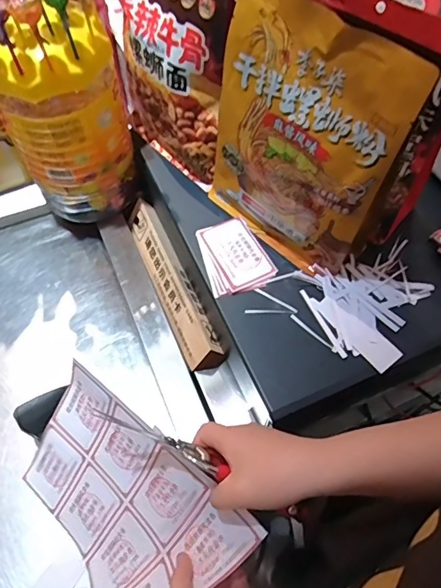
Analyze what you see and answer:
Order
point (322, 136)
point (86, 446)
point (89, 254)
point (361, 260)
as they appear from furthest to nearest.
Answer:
1. point (89, 254)
2. point (361, 260)
3. point (86, 446)
4. point (322, 136)

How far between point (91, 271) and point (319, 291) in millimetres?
329

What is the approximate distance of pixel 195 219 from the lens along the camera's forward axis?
1.890 ft

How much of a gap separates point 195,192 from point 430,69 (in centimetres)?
33.0

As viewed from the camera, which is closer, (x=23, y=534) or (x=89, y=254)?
(x=23, y=534)

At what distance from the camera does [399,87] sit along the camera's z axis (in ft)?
1.160

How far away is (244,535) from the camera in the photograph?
15.21 inches

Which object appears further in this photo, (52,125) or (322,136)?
(52,125)

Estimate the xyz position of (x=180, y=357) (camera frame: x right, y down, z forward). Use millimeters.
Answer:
(-50, 79, 580)

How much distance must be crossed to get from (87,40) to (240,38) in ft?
0.544

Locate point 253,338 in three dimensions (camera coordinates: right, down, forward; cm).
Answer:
(3.6, 4.9, 50.2)

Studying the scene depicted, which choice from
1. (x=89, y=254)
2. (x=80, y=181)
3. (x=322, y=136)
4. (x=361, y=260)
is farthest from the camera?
(x=89, y=254)

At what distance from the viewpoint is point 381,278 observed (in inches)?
20.90

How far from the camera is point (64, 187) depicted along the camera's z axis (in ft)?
1.998

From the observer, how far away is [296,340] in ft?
1.642

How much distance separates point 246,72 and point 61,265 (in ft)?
1.251

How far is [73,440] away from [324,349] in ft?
0.926

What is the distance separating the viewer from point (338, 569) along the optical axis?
1.269 ft

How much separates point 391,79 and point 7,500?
563 mm

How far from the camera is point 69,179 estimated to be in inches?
23.27

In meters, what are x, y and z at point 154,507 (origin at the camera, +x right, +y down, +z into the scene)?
(-0.063, 0.204, 0.440)

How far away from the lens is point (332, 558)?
1.311ft
